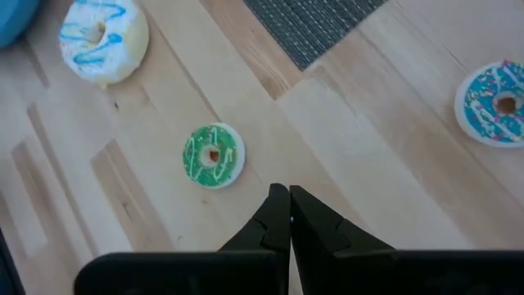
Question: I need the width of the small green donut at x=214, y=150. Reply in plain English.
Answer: The real-world width of the small green donut at x=214, y=150 is close to 4.7 centimeters.

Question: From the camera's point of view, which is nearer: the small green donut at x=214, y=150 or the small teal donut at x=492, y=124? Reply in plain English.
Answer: Between the small green donut at x=214, y=150 and the small teal donut at x=492, y=124, the one closer to the camera is the small teal donut.

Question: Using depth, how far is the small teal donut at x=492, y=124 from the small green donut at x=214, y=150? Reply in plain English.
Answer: The vector from the small teal donut at x=492, y=124 to the small green donut at x=214, y=150 has a length of 17.0 centimeters.

